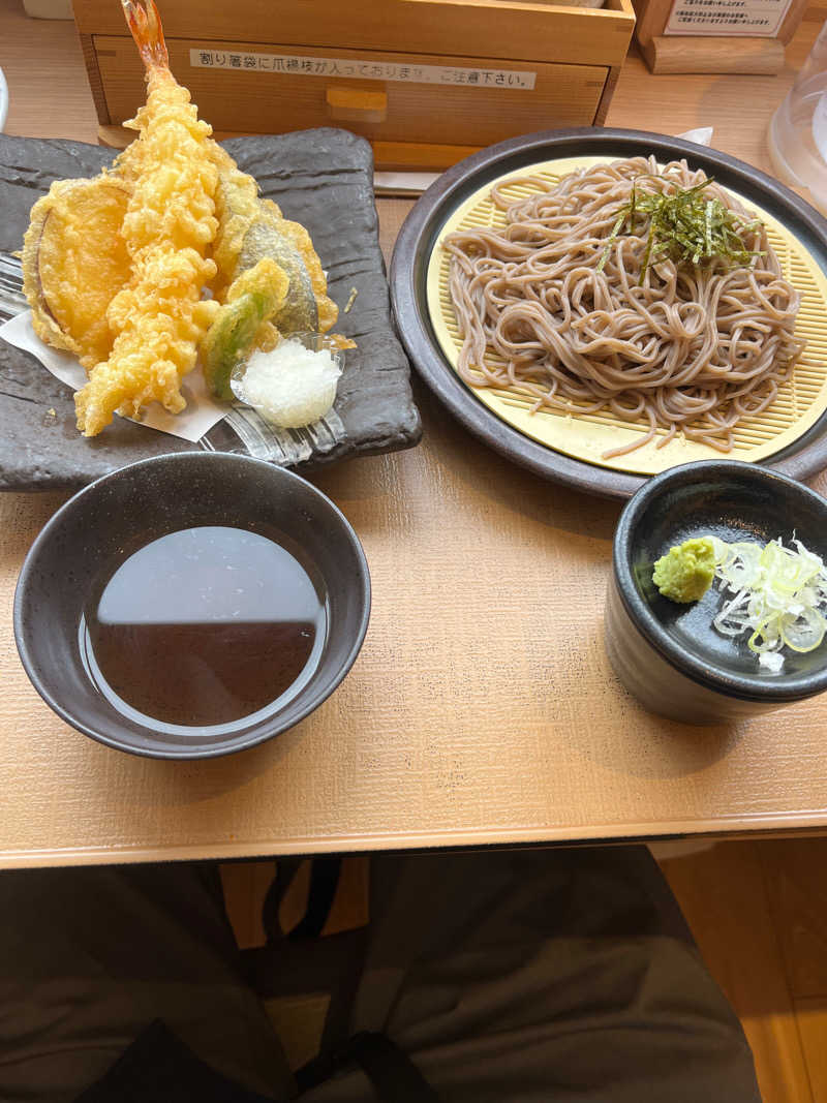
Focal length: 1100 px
[request] I'm wondering whether the soba noodle is less wide than 350 millimetres. Reply YES or NO.
[reply] YES
[request] From this photo, how wide is the dark ceramic cup @ (153,519)? No need to be exact. Spell it out.
[reply] one hundred twenty-one millimetres
[request] What's the z-distance of the wooden menu stand @ (713,55) from the camera? No need to be exact. Spell it out.
[reply] six hundred twenty-six millimetres
[request] Measure the battered fried vegetable @ (78,264) for me, longest side. No need to be exact. Spell it out.
[reply] seventy-five millimetres
[request] how big is the shredded nori strip lengthwise
No need to be exact. Spell it out.
[reply] sixty-five millimetres
[request] Estimate the true distance between the soba noodle @ (621,312) and the battered fried vegetable @ (78,264). No need to be exact. Spell it out.
[reply] two hundred twenty-seven millimetres
[request] Estimate how far the shredded nori strip @ (682,227) lies from the wooden menu stand @ (713,55) in the physical scene. No need to be exact. Spell it out.
[reply] two hundred fifteen millimetres
[request] For this photo, is the dark ceramic cup @ (153,519) or the soba noodle closer to the camera?
[reply] the dark ceramic cup
